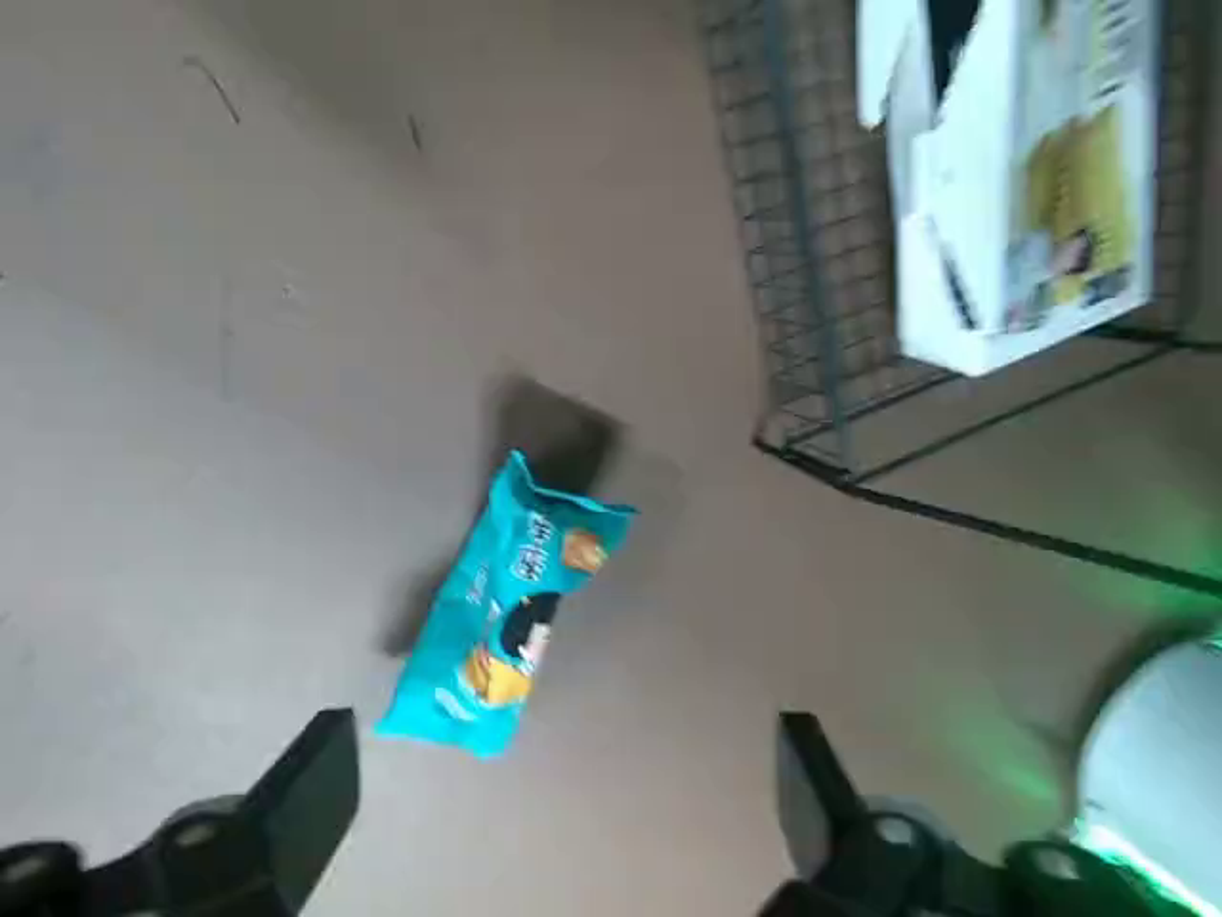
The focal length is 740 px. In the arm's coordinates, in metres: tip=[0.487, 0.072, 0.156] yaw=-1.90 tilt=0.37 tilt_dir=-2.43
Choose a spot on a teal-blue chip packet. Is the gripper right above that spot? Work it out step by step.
Teal-blue chip packet: pixel (537, 545)
Spot straight below the gripper: (478, 510)
Gap right in the image ≈ 0.016 m
Gap up in the image ≈ -0.006 m
Image right, in the arm's axes = (cos(yaw), sin(yaw)) = (cos(-1.90), sin(-1.90)) = (-0.323, -0.946)
Image up, in the arm's axes = (-sin(yaw), cos(yaw)) = (0.946, -0.323)
Move = gap right × image right + gap up × image up = 0.016 × (-0.323, -0.946) + (-0.006) × (0.946, -0.323) = (-0.011, -0.013) m
Target = tip + move = (0.487, 0.072) + (-0.011, -0.013) = (0.476, 0.059) m
Length of the move = √((-0.011)² + (-0.013)²) = 0.017 m
Lined up (within 0.02 m)? 0.017 < 0.02, so yes
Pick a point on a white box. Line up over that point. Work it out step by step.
White box: pixel (1016, 106)
Spot straight below the gripper: (478, 510)
Gap right in the image ≈ 0.174 m
Gap up in the image ≈ 0.137 m
Image right, in the arm's axes = (cos(yaw), sin(yaw)) = (cos(-1.90), sin(-1.90)) = (-0.323, -0.946)
Image up, in the arm's axes = (-sin(yaw), cos(yaw)) = (0.946, -0.323)
Move = gap right × image right + gap up × image up = 0.174 × (-0.323, -0.946) + 0.137 × (0.946, -0.323) = (0.073, -0.209) m
Target = tip + move = (0.487, 0.072) + (0.073, -0.209) = (0.560, -0.137) m
Length of the move = √(0.073² + (-0.209)²) = 0.221 m
Lined up before moving (within 0.02 m)? 0.221 ≥ 0.02, so no
